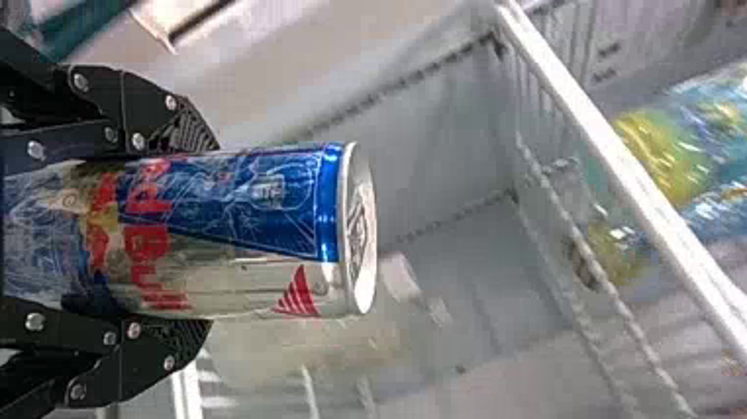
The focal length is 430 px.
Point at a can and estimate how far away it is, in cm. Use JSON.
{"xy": [216, 233], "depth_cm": 11.3}
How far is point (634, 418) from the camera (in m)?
0.439
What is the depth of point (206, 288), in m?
0.118
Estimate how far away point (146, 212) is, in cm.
11.9
